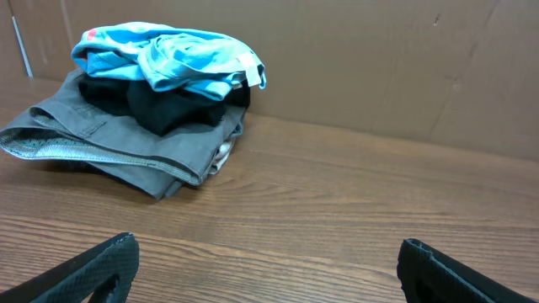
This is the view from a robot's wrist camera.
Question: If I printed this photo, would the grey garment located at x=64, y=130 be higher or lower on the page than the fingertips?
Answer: higher

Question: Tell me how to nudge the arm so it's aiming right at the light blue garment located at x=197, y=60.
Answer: 3.5 inches left, then 1.0 inches up

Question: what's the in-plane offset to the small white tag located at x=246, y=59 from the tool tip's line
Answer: 1.3 inches left, then 0.8 inches up

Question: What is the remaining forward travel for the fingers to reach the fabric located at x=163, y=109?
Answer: 9.5 inches

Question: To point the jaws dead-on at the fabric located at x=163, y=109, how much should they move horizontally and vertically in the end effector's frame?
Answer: 5.0 inches left, then 1.0 inches down

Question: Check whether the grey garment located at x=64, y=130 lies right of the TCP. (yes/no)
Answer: no

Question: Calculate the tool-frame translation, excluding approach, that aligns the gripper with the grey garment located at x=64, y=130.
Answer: 9.1 inches left, then 1.6 inches down

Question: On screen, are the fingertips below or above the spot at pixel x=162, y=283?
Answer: above

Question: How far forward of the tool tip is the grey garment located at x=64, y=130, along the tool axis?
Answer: 8.4 inches

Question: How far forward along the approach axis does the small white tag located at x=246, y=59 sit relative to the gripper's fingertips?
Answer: 12.9 inches

